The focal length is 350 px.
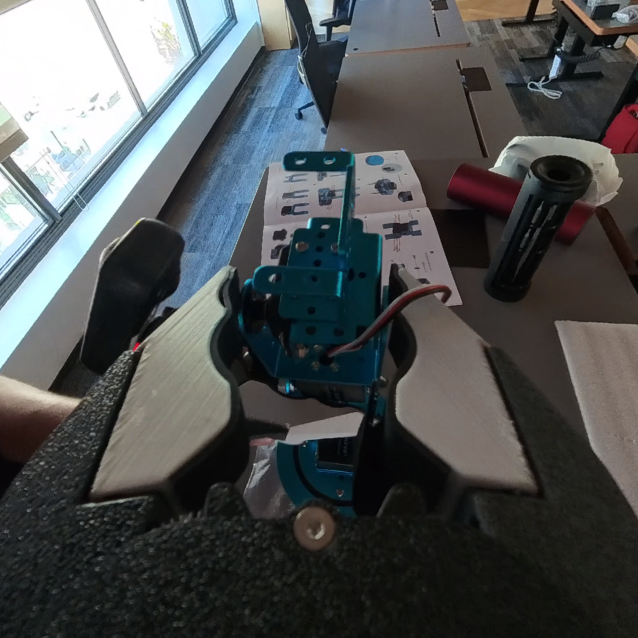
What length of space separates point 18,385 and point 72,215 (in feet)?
7.004

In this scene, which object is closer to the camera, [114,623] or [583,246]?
[114,623]

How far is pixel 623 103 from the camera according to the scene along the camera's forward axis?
7.287 feet

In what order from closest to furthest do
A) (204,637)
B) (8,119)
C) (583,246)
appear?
(204,637), (583,246), (8,119)

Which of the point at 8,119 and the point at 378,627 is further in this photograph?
the point at 8,119

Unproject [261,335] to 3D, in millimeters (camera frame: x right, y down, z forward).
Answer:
(-24, 6, 144)

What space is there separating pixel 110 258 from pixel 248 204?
245.7 centimetres

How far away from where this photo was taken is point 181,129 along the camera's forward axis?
2.607 m

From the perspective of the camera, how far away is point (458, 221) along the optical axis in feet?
1.871

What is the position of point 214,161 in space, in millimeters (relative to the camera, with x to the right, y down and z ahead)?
(-864, -1305, 2830)

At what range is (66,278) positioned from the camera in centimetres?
173.2

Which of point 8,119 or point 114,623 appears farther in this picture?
point 8,119

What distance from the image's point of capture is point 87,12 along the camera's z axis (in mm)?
2058

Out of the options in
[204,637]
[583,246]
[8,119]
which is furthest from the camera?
[8,119]

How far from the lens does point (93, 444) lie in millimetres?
69

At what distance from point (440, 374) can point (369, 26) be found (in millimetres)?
3137

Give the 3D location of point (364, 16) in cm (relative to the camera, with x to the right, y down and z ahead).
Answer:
(34.6, -229.9, 256.0)

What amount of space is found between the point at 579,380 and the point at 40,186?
2.459m

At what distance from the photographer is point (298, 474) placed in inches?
12.16

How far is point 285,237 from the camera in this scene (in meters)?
0.589

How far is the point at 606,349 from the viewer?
1.361ft

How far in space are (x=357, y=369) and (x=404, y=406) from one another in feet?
0.213

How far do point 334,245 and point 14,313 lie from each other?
81.17 inches
